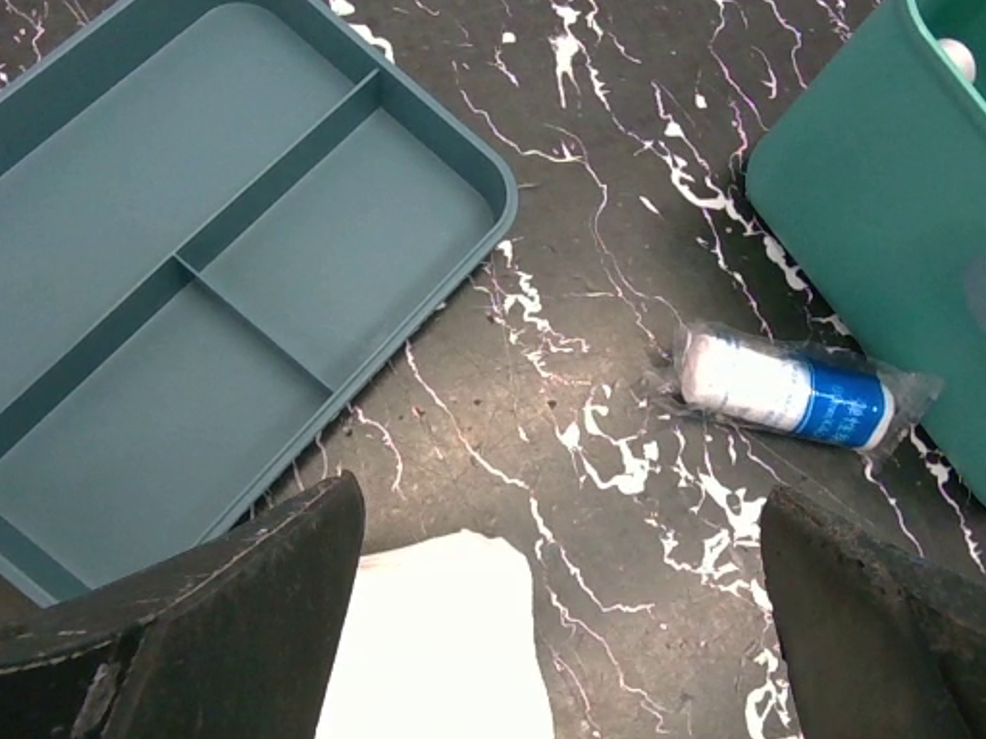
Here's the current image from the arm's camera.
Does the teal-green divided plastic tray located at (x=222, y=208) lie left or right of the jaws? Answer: Relative to the gripper, the teal-green divided plastic tray located at (x=222, y=208) is on the left.
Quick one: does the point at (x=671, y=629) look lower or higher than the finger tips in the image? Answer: In the image, the point at (x=671, y=629) appears lower than the finger tips.
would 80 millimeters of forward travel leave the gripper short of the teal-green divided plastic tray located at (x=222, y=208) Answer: yep
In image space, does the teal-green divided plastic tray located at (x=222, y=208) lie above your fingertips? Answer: Yep.
